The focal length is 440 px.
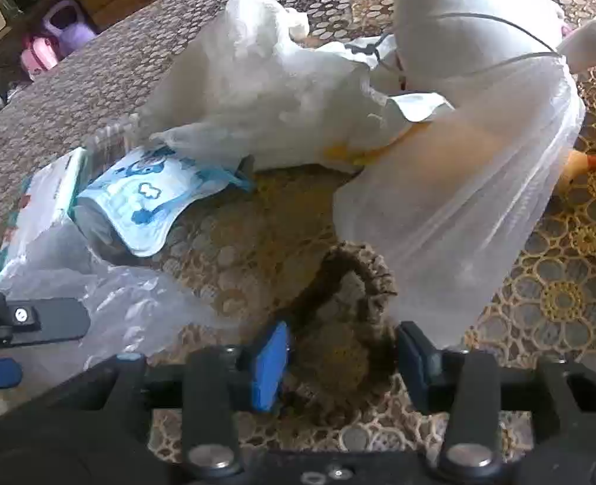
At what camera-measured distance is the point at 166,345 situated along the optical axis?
0.209m

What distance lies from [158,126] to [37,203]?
0.395 ft

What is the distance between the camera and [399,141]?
0.171 metres

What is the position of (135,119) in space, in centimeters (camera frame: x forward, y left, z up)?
(29.8, 12.1, 8.8)

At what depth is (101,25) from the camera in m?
1.362

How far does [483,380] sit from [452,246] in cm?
7.2

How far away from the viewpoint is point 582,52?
138 mm

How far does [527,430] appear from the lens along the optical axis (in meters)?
0.130

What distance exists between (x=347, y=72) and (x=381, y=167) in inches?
2.36

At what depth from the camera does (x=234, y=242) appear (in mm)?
231

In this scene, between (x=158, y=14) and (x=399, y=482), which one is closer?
(x=399, y=482)

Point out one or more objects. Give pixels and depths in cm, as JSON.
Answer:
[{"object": "translucent bag", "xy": [458, 203], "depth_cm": 14.8}, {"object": "white cloth", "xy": [270, 91], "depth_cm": 21.9}, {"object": "brown scrunchie", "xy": [346, 297], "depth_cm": 17.0}]

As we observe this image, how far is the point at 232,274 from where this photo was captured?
219 millimetres

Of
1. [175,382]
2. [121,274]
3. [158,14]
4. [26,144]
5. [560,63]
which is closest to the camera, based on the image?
[175,382]

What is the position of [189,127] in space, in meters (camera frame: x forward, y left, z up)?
(0.258, 0.068, 0.070)

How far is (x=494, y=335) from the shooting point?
0.509 ft

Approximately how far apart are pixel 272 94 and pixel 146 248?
0.345ft

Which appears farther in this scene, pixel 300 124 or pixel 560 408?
pixel 300 124
